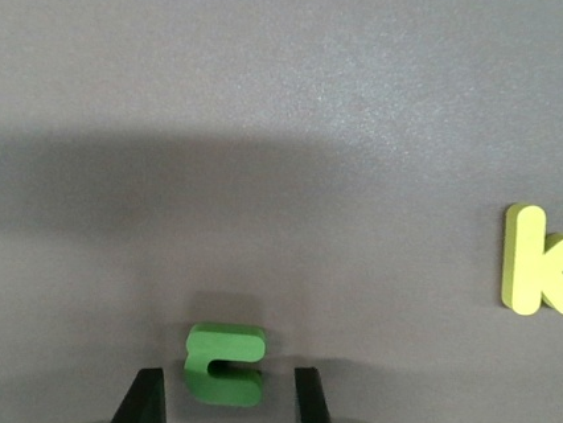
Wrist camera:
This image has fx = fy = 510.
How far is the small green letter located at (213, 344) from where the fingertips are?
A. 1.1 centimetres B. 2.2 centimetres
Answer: B
